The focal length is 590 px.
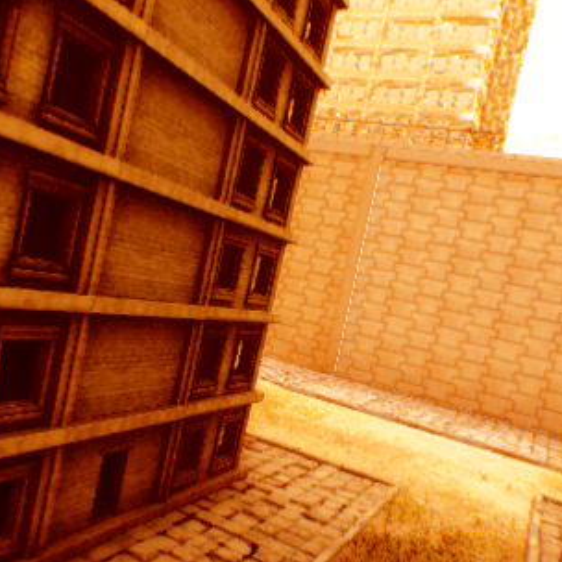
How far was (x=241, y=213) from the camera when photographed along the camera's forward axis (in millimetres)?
18641

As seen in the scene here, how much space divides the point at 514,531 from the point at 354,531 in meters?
6.91

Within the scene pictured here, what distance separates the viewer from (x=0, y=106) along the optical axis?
11.0 m

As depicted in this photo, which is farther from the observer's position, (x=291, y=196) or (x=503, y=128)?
(x=503, y=128)

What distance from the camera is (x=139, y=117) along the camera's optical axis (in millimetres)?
14317

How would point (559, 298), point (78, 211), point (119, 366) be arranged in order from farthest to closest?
point (559, 298) → point (119, 366) → point (78, 211)

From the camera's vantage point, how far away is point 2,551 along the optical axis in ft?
41.6

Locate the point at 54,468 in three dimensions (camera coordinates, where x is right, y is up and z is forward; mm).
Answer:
(-5246, -4368, 13423)

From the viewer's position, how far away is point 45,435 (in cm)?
1285

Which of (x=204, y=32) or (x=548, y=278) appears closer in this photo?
(x=204, y=32)

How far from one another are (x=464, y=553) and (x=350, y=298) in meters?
28.4

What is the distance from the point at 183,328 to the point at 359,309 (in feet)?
99.6

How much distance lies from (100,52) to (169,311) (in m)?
6.65

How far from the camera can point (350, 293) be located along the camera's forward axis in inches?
1841

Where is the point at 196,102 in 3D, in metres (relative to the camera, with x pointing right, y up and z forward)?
(-2.29, 4.76, 16.22)

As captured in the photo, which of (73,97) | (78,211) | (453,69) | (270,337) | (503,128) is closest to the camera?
(78,211)

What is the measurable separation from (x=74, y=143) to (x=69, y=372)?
5.11 metres

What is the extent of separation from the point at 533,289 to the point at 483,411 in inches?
367

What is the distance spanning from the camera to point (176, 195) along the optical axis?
15.5 metres

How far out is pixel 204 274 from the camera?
17797mm

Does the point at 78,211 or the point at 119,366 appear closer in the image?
the point at 78,211

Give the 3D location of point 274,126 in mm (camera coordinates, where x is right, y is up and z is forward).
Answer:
(-229, 4950, 19490)

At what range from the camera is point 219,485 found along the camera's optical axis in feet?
68.4
